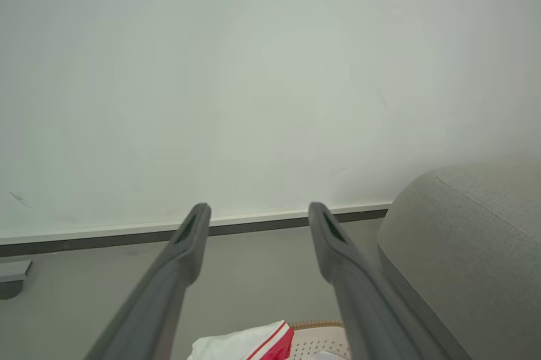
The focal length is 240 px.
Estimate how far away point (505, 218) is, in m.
0.384
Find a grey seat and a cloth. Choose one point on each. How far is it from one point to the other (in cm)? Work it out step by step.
Grey seat: at (476, 231), depth ≈ 40.6 cm
Cloth: at (260, 343), depth ≈ 36.5 cm
Offset across the image ≈ 40.7 cm
Depth offset = 40.6 − 36.5 = 4.1 cm
Distance = √(offset across the image² + depth offset²) = √(40.7² + 4.1²) = 40.9 cm
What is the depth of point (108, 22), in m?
0.428
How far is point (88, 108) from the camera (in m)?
0.495
